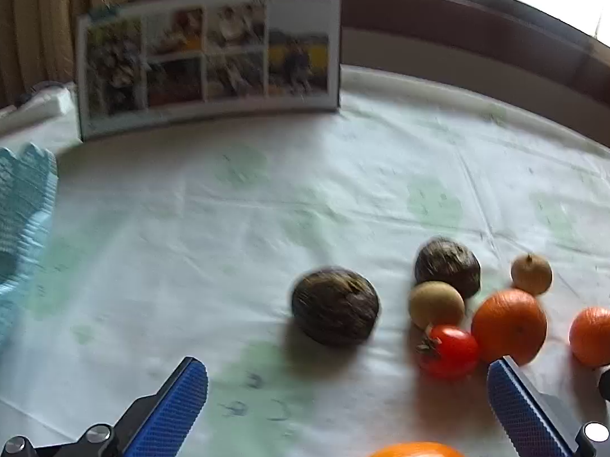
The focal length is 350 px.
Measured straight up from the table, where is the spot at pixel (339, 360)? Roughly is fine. 0 in.
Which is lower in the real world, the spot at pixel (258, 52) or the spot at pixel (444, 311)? The spot at pixel (444, 311).
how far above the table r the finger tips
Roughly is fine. 1 in.
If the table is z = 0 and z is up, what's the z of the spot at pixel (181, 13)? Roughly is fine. 5 in.
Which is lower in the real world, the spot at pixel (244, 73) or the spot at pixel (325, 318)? The spot at pixel (325, 318).
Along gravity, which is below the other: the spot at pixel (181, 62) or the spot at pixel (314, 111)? The spot at pixel (314, 111).
